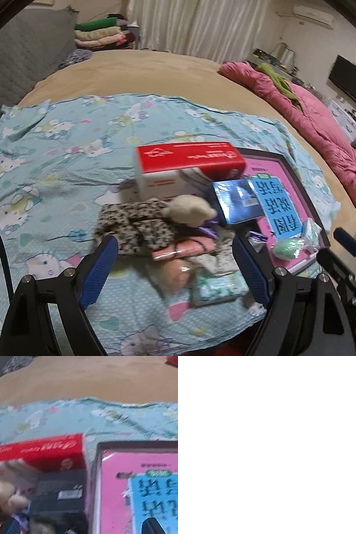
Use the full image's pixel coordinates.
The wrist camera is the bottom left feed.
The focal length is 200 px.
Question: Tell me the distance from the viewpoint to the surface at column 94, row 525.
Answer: About 10.7 inches from the camera.

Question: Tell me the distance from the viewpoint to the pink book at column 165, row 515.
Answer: About 10.7 inches from the camera.

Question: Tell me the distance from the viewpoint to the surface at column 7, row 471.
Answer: About 11.6 inches from the camera.

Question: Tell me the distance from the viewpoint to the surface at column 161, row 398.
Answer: About 25.7 inches from the camera.

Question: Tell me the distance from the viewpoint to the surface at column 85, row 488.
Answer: About 10.0 inches from the camera.

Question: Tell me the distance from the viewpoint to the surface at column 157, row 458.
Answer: About 15.0 inches from the camera.

